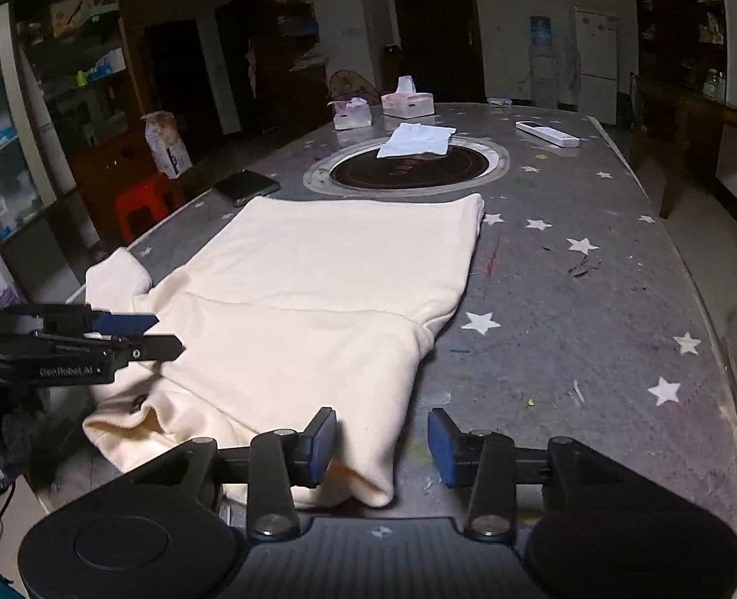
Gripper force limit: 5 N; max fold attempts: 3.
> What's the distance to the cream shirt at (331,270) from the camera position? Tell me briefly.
1 foot or so.
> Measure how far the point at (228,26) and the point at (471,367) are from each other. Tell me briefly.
They're about 17 feet apart.
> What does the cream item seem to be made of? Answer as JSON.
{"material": "fabric"}
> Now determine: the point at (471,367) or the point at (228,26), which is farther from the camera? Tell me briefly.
The point at (228,26), by depth.
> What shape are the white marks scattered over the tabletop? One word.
Stars
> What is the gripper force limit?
5 N
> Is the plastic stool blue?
No, the plastic stool is red.
